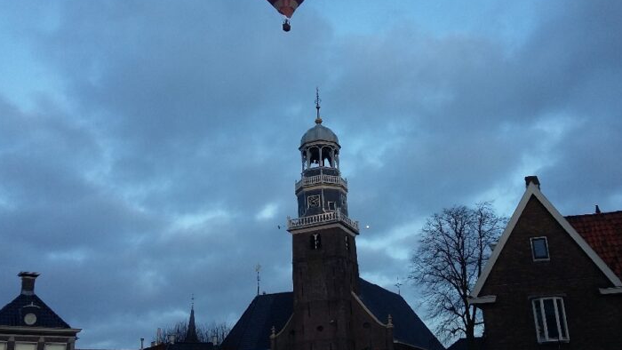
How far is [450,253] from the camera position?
4629cm

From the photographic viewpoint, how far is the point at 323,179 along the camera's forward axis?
202 ft

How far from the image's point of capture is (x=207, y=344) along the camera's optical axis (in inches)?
2566

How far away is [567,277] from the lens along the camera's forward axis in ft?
94.9

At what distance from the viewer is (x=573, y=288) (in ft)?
94.1

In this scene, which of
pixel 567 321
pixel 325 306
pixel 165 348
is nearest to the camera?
pixel 567 321

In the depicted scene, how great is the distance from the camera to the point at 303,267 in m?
60.5

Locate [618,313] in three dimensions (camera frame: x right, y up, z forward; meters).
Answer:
(13.56, -6.10, 27.71)

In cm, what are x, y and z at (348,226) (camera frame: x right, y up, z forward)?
(373, -504, 6224)

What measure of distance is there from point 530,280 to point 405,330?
40536 mm

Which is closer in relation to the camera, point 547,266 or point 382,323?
point 547,266

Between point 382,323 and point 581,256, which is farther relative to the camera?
point 382,323

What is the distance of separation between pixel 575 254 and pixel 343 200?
35.4m

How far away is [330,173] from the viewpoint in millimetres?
63070

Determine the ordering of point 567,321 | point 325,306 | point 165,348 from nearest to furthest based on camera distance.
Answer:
point 567,321
point 325,306
point 165,348

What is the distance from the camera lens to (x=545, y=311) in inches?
1135

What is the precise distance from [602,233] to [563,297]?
13.5 feet

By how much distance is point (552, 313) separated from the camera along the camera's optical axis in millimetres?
28741

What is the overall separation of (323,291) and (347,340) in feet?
16.2

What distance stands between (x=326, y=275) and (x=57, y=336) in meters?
23.6

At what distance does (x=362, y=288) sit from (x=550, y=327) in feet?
126

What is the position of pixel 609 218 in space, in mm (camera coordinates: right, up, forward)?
(14730, -2174, 30995)

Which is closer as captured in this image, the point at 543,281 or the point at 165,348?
the point at 543,281
